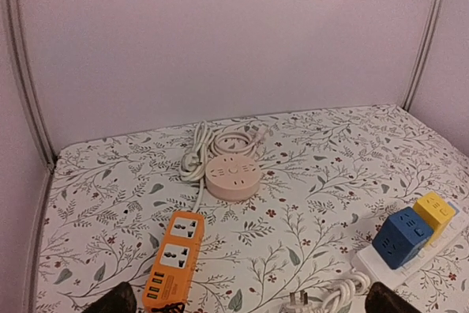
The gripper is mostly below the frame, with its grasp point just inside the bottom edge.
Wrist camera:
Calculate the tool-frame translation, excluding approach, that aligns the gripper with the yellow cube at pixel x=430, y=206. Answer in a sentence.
You'd move 0.283 metres right and 0.125 metres down.

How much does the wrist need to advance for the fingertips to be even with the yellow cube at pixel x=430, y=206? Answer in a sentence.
The yellow cube at pixel x=430, y=206 is 0.235 metres ahead.

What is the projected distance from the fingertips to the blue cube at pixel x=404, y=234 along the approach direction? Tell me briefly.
0.181 metres in the pointing direction.

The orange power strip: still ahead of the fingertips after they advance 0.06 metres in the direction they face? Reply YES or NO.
YES

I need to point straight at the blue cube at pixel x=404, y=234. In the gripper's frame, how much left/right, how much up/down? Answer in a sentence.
You'd move 0.204 metres right and 0.128 metres down.

